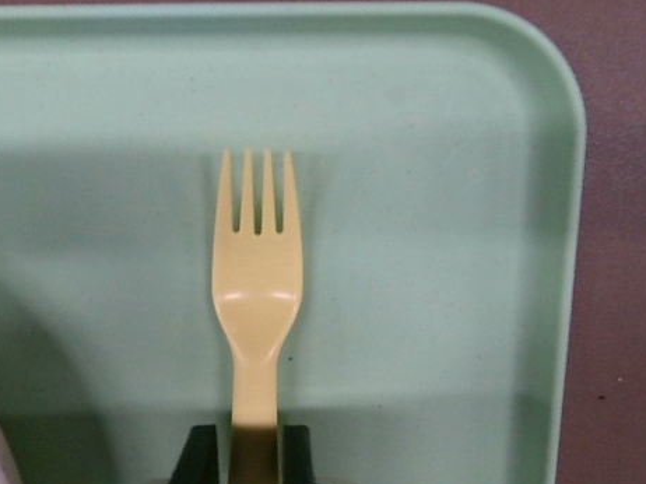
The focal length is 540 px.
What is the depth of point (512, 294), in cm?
15.7
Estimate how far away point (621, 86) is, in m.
0.149
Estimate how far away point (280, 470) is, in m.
0.149
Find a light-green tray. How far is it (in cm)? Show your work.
Pixel: (421, 132)
Edges: (176, 457), (217, 5)
Apparent size = sqrt((217 - 176)^2 + (457 - 5)^2) = 454 px
True size ≈ 13.0 cm
Depth = focal length * true size / apparent size = 540 * 13.0 / 454 = 15.5 cm
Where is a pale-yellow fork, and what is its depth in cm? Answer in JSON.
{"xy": [257, 273], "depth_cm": 15.2}
